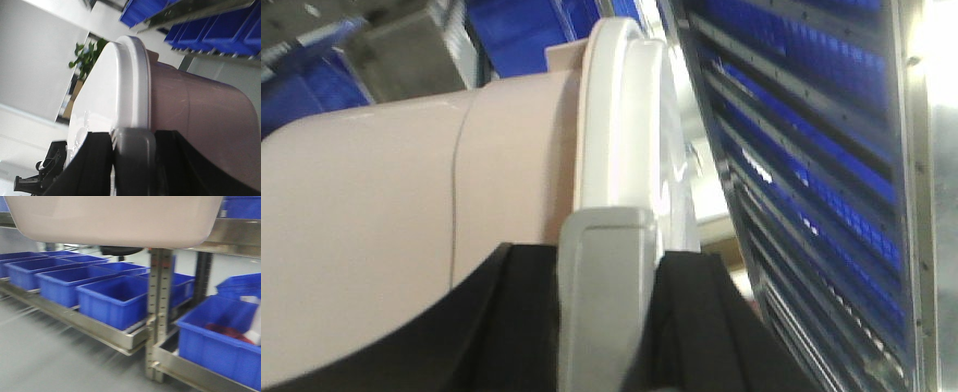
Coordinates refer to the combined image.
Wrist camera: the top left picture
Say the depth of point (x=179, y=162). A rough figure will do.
I'd say 9 cm.
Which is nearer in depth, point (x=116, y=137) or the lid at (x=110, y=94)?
The closer one is point (x=116, y=137).
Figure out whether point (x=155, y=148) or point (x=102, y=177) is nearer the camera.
Point (x=102, y=177) is closest.
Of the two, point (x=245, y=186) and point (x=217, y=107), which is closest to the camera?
The closer one is point (x=245, y=186).
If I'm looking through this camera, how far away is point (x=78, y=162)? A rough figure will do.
Maybe 9 cm.
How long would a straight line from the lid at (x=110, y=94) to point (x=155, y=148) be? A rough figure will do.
Looks like 6 cm.
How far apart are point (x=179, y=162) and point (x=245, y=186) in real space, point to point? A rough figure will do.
3 cm or so.
